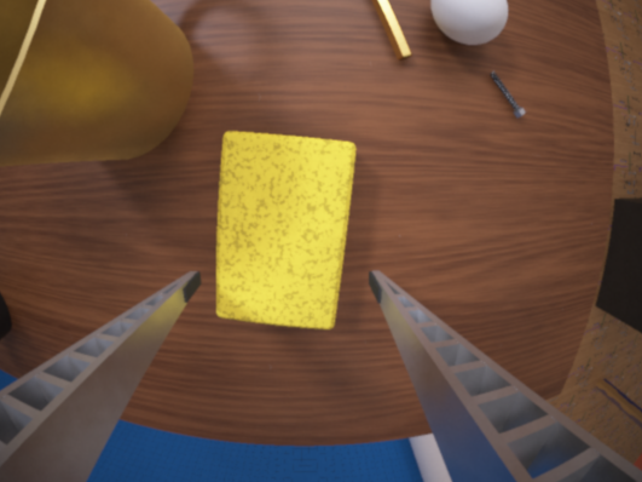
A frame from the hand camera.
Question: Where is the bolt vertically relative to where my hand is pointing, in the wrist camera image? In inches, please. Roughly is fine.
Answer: 3 up

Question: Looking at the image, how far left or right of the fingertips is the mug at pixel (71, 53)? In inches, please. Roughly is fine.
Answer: 2 left

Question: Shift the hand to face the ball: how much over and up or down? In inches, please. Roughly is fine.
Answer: 3 right; 5 up

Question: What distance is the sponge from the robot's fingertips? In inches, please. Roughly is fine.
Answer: 1

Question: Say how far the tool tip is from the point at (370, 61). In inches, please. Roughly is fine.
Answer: 4

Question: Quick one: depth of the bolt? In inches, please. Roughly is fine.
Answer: 6

